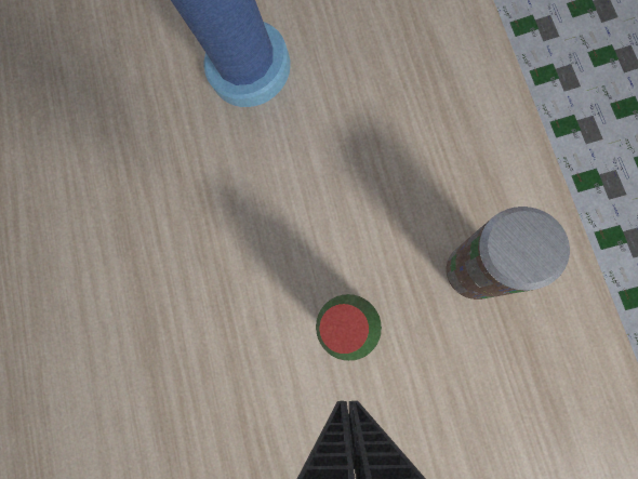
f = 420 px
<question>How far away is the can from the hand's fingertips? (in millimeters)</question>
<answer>151</answer>
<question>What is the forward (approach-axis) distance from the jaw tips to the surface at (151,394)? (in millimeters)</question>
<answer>226</answer>
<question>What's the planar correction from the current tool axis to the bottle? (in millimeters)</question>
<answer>right by 6, up by 8</answer>
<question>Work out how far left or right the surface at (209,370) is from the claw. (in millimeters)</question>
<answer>left by 120</answer>
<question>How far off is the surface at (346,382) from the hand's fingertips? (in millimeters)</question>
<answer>224</answer>
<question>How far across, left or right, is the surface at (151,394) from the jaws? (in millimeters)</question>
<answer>left by 178</answer>
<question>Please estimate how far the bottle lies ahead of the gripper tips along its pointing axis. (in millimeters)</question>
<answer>85</answer>
